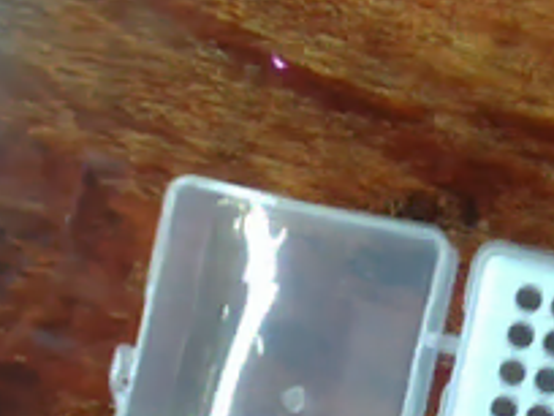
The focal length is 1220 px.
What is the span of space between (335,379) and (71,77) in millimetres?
130

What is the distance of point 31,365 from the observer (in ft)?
1.371

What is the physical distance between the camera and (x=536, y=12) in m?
0.400

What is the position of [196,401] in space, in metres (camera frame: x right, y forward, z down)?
(-0.026, 0.408, 0.063)

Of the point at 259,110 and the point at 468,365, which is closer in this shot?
the point at 468,365

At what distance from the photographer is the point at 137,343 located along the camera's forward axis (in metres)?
0.412

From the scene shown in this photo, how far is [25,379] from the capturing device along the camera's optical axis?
418 millimetres

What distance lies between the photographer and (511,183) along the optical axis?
39.7 centimetres

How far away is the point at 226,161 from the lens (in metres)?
0.412

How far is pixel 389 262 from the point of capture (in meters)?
0.400

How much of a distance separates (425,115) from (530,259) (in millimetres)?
81

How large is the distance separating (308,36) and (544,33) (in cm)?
7.7

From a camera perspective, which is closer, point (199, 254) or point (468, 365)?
point (468, 365)

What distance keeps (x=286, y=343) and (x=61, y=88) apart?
111 millimetres

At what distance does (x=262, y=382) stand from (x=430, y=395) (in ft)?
0.182

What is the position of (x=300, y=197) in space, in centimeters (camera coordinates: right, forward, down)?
(0.8, 40.8, -0.4)

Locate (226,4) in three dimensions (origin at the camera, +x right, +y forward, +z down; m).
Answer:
(-0.015, 0.416, -0.066)

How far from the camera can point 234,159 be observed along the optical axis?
412 millimetres

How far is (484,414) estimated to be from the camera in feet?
1.100

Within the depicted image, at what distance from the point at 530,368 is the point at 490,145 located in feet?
0.300
